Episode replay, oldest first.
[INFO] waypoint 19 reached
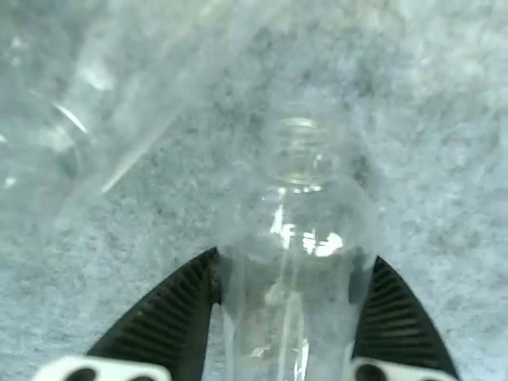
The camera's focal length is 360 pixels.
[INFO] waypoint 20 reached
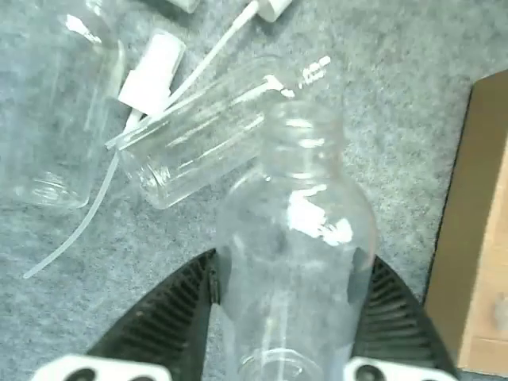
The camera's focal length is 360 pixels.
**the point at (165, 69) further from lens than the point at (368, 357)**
Yes

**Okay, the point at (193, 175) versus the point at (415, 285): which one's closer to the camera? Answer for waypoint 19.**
The point at (193, 175)

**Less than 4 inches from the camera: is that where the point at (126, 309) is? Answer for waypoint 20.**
No

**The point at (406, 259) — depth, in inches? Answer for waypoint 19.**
4.9 inches

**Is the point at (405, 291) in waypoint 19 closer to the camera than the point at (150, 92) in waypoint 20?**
Yes

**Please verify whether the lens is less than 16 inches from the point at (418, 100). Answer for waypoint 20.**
Yes

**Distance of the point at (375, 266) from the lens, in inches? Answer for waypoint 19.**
4.4 inches

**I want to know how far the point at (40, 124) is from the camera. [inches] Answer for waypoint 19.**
3.8 inches

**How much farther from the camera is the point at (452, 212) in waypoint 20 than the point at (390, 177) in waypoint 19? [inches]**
3.9 inches

